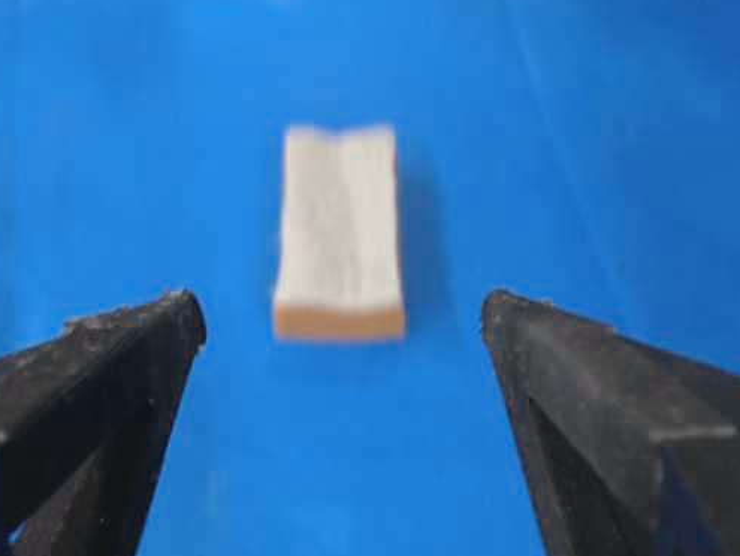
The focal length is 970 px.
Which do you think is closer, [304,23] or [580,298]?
[580,298]

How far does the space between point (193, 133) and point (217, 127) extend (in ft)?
0.042

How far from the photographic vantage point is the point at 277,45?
21.64 inches

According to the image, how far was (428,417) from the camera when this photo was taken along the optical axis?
0.409 m

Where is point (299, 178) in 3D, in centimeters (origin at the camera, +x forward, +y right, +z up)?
(46.2, -3.3, 4.7)

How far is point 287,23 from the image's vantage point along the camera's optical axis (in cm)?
56.2

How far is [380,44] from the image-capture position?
553 mm

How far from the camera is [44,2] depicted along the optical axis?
570 millimetres

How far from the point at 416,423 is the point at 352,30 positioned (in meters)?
0.256

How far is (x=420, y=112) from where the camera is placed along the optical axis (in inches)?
20.44

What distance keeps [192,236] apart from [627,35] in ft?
0.917

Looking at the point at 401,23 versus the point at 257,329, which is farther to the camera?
the point at 401,23

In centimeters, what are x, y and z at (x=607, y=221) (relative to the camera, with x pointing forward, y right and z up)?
(47.5, 11.6, 2.7)

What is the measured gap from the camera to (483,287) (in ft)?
1.475

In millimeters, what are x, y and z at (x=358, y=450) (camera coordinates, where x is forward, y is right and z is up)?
(400, -5, -71)

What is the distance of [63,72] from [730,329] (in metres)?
0.371

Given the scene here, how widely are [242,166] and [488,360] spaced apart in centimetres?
16.3

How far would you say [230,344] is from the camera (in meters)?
0.429

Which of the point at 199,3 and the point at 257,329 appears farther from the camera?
the point at 199,3

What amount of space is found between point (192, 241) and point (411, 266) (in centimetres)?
10.6

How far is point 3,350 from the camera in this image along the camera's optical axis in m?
0.425
